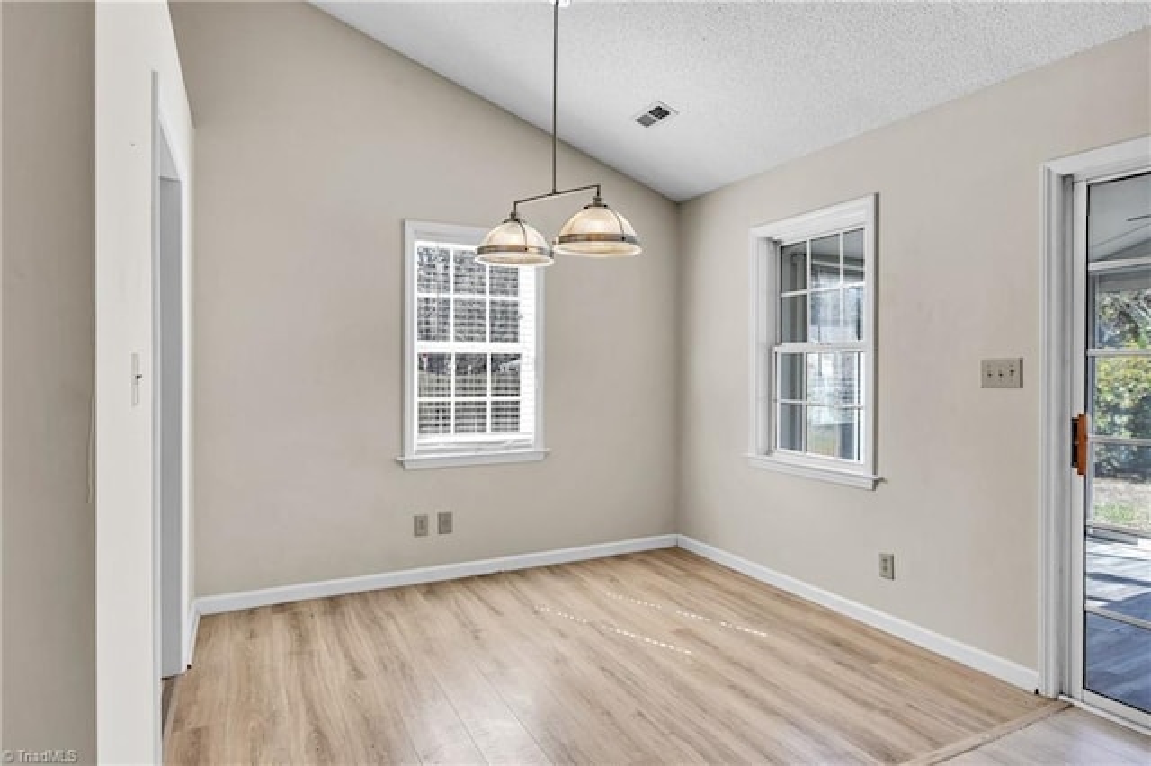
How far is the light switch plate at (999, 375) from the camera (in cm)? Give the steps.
Edges: (980, 373), (1023, 373)
Real size ≈ 18.1 cm
Apparent size = 1023 − 980 = 43 px
Focal length ≈ 690 px
Depth = focal length × real size / apparent size = 690 × 18.1 / 43 = 290.4 cm
